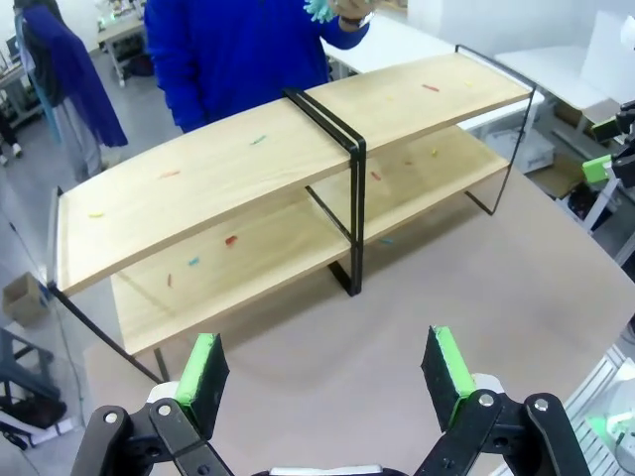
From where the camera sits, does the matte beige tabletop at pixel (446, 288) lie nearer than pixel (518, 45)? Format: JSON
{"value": true}
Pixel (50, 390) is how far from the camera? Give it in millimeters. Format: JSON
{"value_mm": 1245}
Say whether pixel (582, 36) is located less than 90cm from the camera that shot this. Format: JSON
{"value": false}
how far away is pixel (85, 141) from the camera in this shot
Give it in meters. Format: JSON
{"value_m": 2.199}
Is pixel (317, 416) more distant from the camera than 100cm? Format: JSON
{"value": false}
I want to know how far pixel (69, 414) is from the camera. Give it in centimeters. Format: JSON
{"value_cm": 122.8}
